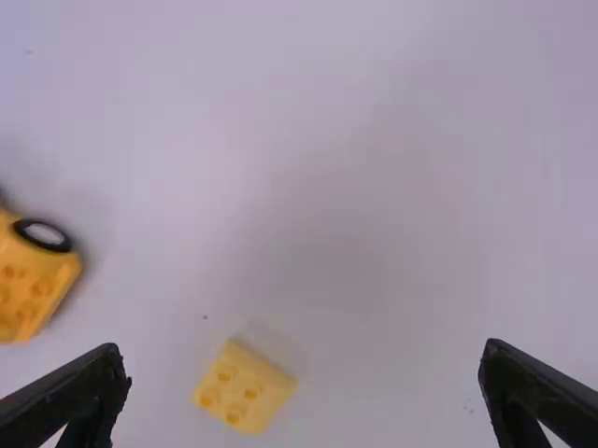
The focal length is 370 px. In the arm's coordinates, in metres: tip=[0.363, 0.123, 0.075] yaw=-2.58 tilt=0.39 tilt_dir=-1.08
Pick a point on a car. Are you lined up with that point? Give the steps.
Car: pixel (40, 260)
Going straight down, the gripper lands at: (297, 278)
Offset right in the image ≈ -0.125 m
Offset up in the image ≈ 0.016 m
Image right, in the arm's axes = (cos(yaw), sin(yaw)) = (cos(-2.58), sin(-2.58)) = (-0.846, -0.533)
Image up, in the arm's axes = (-sin(yaw), cos(yaw)) = (0.533, -0.846)
Move = offset right × image right + offset up × image up = -0.125 × (-0.846, -0.533) + 0.016 × (0.533, -0.846) = (0.114, 0.053) m
New position = tip + move = (0.363, 0.123) + (0.114, 0.053) = (0.477, 0.176) m
Distance to move = √(0.114² + 0.053²) = 0.126 m
Lined up (within 0.02 m)? 0.126 ≥ 0.02, so no
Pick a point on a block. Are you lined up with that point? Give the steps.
Block: pixel (244, 389)
Going straight down, the gripper lands at: (297, 278)
Offset right in the image ≈ -0.029 m
Offset up in the image ≈ -0.053 m
Image right, in the arm's axes = (cos(yaw), sin(yaw)) = (cos(-2.58), sin(-2.58)) = (-0.846, -0.533)
Image up, in the arm's axes = (-sin(yaw), cos(yaw)) = (0.533, -0.846)
Move = offset right × image right + offset up × image up = -0.029 × (-0.846, -0.533) + (-0.053) × (0.533, -0.846) = (-0.004, 0.060) m
New position = tip + move = (0.363, 0.123) + (-0.004, 0.060) = (0.359, 0.183) m
Distance to move = √((-0.004)² + 0.060²) = 0.060 m
Lined up (within 0.02 m)? 0.060 ≥ 0.02, so no
